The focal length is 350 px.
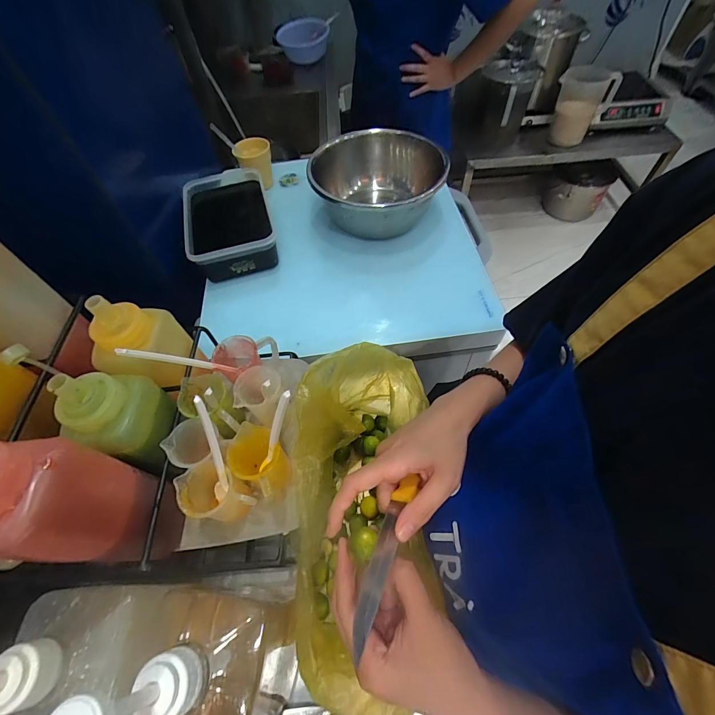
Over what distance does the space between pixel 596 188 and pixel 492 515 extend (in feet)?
6.44

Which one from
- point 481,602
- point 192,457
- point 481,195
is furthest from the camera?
point 481,195

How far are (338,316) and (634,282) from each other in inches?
18.22

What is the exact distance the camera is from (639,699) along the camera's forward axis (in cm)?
17.6

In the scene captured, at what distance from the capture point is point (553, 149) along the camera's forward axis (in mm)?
1516

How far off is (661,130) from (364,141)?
1.59 metres

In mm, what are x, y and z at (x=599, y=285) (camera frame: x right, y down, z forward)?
(173, -52, 252)

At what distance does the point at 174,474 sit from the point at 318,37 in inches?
64.03

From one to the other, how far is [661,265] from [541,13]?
6.122 feet

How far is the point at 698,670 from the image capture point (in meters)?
0.16

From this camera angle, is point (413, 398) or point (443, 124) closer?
point (413, 398)

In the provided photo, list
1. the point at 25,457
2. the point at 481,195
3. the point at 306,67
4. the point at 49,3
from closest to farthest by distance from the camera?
the point at 25,457, the point at 49,3, the point at 306,67, the point at 481,195

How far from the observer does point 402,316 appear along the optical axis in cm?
62.6

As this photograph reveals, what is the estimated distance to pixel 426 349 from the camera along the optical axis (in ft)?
2.00

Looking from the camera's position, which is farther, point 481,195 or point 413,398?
point 481,195

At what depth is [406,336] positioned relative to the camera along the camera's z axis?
1.931 ft

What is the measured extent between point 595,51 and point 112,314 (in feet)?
6.75

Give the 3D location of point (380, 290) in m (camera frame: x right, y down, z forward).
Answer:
(0.043, -0.126, 0.659)

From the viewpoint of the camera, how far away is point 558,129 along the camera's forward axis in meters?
1.49

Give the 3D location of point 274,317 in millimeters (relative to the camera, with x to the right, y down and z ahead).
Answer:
(-145, -70, 618)

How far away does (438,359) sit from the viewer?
638 millimetres

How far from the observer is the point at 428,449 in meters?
0.28

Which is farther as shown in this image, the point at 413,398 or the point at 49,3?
the point at 49,3
